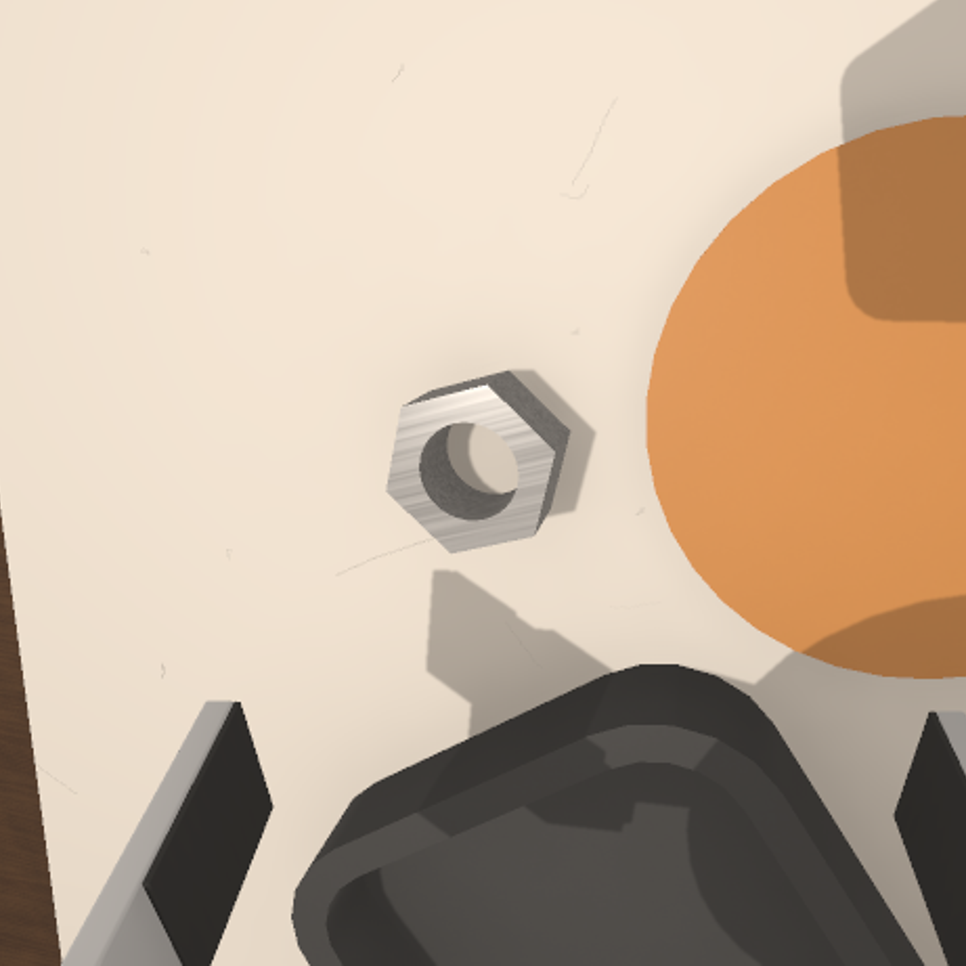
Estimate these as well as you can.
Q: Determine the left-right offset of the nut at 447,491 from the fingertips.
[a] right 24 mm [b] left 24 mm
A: [b] left 24 mm
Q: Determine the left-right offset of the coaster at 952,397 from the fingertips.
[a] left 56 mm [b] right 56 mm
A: [b] right 56 mm
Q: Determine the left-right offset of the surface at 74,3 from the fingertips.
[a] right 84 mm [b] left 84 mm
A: [b] left 84 mm
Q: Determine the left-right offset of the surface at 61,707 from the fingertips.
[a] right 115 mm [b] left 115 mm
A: [b] left 115 mm
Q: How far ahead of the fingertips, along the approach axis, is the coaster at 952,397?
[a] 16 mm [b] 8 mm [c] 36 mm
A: [c] 36 mm
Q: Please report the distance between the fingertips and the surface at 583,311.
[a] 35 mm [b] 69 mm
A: [b] 69 mm
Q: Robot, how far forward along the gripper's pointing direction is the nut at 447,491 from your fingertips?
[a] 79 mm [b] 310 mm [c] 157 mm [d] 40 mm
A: [d] 40 mm
